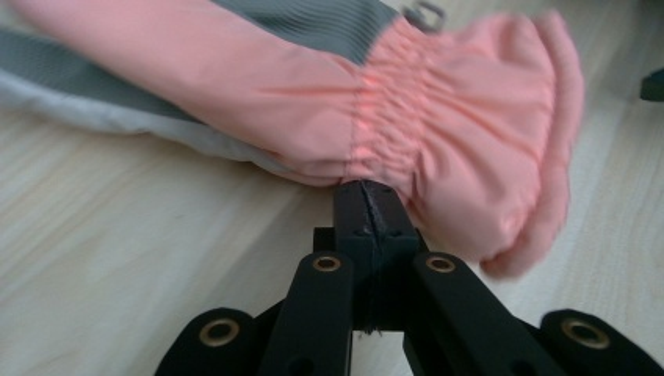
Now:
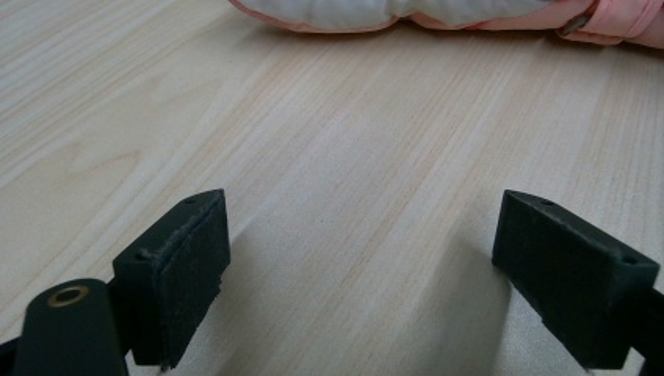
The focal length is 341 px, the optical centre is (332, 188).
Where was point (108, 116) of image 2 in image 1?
[38, 292]
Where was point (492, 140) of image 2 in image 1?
hidden
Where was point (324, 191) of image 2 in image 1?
out of view
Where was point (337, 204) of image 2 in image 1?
out of view
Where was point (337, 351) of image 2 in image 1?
out of view
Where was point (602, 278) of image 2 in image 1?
on the gripper
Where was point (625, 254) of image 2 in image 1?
on the gripper
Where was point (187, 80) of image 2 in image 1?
[131, 239]
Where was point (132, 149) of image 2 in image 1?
[69, 341]
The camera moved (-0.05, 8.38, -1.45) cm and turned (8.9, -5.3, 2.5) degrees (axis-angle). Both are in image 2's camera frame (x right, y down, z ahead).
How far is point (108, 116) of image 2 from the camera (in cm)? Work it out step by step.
Same point in image 1: (38, 292)
Lens distortion: small
With the camera's turn undone = (38, 292) rotated by (-8.9, 5.3, -2.5) degrees = (79, 355)
Shift in y = 355 - 116 = 239 px
Pixels from centre = 355 - 188 = 167 px
Depth = (focal length × move down - pixels from centre × move ahead) / shift = (341 × 8.38 - 167 × (-1.45)) / 239 = (2857.58 - (-242.15)) / 239 = 3099.73 / 239 = 13.0 cm
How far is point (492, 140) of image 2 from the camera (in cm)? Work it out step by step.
Same point in image 1: hidden, so can't triangulate
Depth ≈ 12.4 cm
